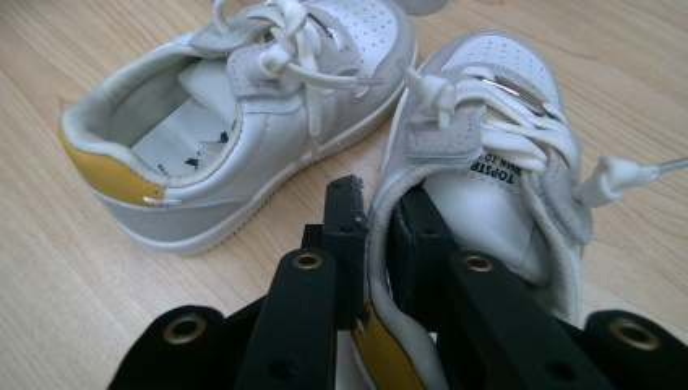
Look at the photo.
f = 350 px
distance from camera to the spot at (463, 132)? ~8.5 cm
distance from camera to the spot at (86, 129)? ~10.4 cm
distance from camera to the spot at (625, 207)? ~17.4 cm
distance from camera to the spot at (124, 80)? ~12.6 cm
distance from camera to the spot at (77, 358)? ~14.6 cm
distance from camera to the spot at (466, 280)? ~6.7 cm
